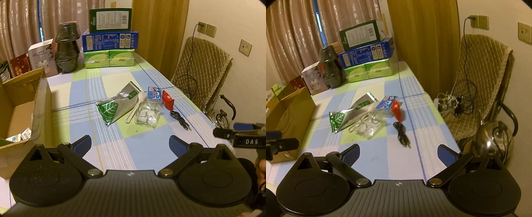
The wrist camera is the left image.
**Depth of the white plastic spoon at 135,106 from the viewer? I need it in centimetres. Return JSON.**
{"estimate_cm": 41.0}

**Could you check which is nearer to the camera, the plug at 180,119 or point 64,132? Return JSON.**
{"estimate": "point 64,132"}

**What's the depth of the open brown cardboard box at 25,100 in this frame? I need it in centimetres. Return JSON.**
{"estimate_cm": 38.4}

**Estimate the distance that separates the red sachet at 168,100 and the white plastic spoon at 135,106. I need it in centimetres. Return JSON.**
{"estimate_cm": 11.3}

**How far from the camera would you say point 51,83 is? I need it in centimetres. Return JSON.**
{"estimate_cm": 51.0}

